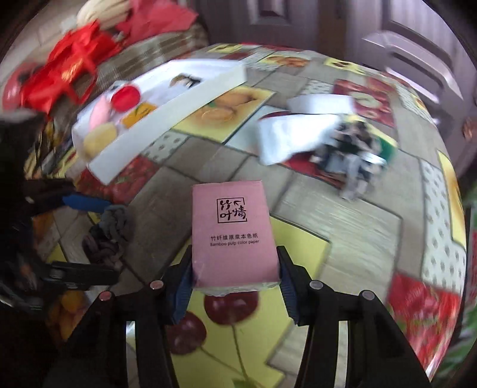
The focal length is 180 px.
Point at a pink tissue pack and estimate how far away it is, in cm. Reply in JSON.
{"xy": [234, 249], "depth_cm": 9.4}
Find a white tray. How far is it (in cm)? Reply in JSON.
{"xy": [221, 76], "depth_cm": 23.9}
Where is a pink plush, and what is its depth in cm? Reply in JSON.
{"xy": [101, 111], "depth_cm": 24.4}
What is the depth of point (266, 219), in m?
0.107
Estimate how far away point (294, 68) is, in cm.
33.0
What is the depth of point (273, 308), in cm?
10.9
